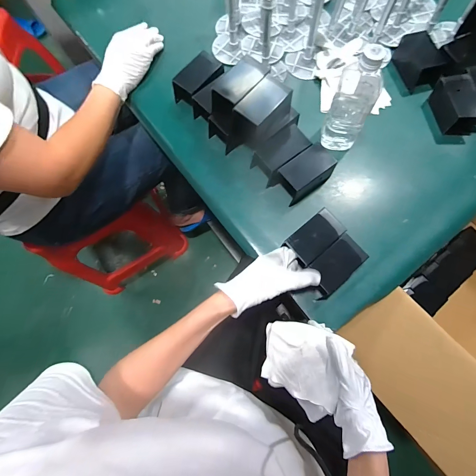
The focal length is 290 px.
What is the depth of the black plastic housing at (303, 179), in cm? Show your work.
Opposite edges: (284, 188), (331, 154)
True span ≈ 10.7 cm
Apparent span = √((331 - 284)² + (188 - 154)²) = 58 px
Depth = focal length · true span / apparent span = 290 · 10.7 / 58 = 53.5 cm
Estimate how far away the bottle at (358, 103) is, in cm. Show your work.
Opposite edges: (375, 43), (336, 151)
True span ≈ 19.7 cm
Apparent span = √((375 - 336)² + (151 - 43)²) = 115 px
Depth = focal length · true span / apparent span = 290 · 19.7 / 115 = 49.7 cm
